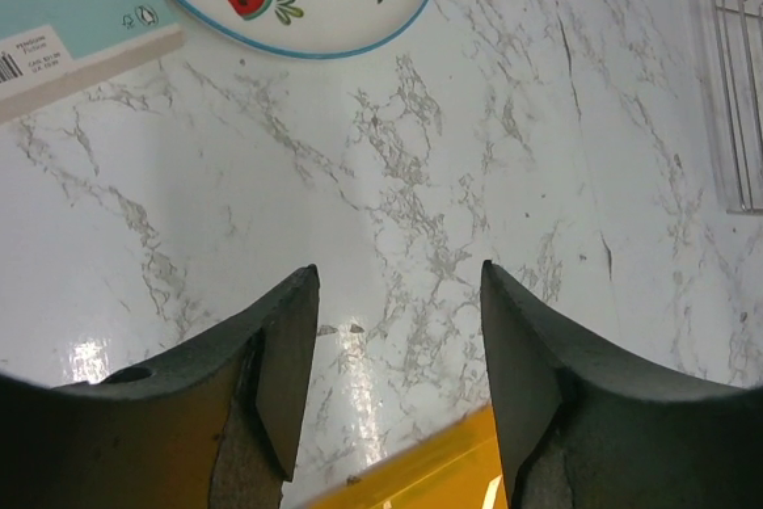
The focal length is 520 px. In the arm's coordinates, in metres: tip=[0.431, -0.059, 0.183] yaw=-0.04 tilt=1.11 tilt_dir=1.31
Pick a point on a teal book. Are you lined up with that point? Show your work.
Teal book: at (71, 12)
Where the gripper would land if lowered vertically: (285, 295)
Error right in the image ≈ -0.118 m
Error up in the image ≈ 0.137 m
Image right, in the arm's axes = (cos(yaw), sin(yaw)) = (cos(-0.04), sin(-0.04)) = (0.999, -0.040)
Image up, in the arm's axes = (-sin(yaw), cos(yaw)) = (0.040, 0.999)
Move = error right · image right + error up · image up = -0.118 · (0.999, -0.040) + 0.137 · (0.040, 0.999) = (-0.112, 0.142) m
Goal = tip + move = (0.431, -0.059) + (-0.112, 0.142) = (0.319, 0.083) m
Length of the move = √((-0.112)² + 0.142²) = 0.181 m
Lined up (within 0.02 m)? 0.181 ≥ 0.02, so no
